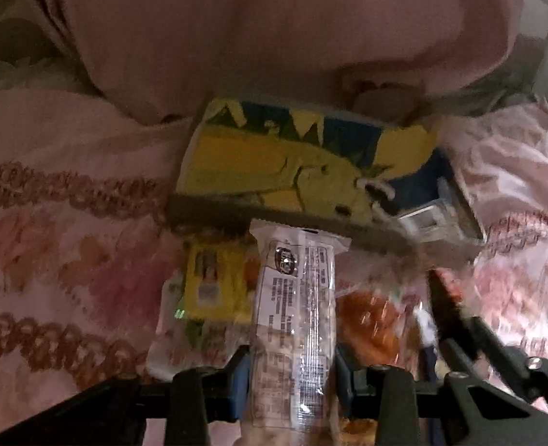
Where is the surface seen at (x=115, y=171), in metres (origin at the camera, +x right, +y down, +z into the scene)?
(-0.175, -0.061, 0.369)

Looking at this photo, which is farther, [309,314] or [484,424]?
[309,314]

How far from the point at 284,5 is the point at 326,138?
0.808 feet

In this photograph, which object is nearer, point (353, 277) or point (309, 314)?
point (309, 314)

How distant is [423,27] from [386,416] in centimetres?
64.0

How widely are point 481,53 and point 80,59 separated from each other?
0.636 meters

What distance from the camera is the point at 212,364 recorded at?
0.252 m

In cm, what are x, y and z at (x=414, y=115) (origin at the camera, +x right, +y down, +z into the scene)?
(28.0, -22.4, 66.6)

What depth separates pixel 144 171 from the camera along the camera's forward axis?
38.0cm

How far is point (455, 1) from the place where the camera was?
0.473m

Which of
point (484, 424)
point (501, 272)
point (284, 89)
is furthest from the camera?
point (284, 89)

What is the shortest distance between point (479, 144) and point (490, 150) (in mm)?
21

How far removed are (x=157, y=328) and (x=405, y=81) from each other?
1.847 ft

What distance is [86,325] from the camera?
0.816 ft

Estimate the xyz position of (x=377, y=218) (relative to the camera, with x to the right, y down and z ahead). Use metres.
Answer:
(0.120, -0.007, 0.407)

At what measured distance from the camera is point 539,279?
14.92 inches

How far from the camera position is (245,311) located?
0.253 metres

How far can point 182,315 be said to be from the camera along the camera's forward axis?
239 millimetres

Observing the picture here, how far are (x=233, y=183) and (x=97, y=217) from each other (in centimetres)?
15.6

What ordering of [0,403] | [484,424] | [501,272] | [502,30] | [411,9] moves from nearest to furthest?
[484,424] → [0,403] → [501,272] → [502,30] → [411,9]

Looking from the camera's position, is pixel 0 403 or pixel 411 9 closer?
pixel 0 403

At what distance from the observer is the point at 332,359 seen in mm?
133

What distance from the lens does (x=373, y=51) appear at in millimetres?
573
